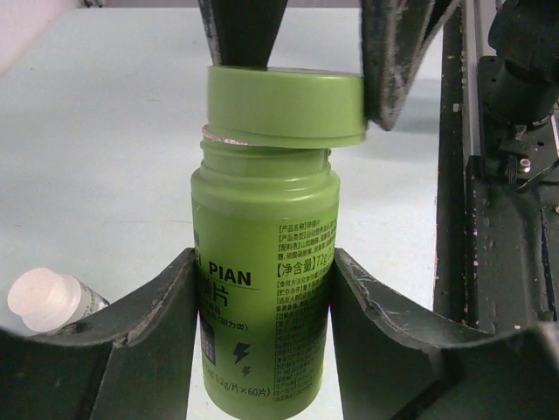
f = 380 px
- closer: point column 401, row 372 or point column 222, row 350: point column 401, row 372
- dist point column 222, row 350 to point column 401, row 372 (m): 0.072
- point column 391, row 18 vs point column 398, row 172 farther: point column 398, row 172
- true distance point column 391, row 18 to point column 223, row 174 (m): 0.058
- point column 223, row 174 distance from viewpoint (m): 0.106
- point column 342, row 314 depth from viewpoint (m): 0.121
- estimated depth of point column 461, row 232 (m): 0.376
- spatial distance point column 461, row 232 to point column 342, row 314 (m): 0.302
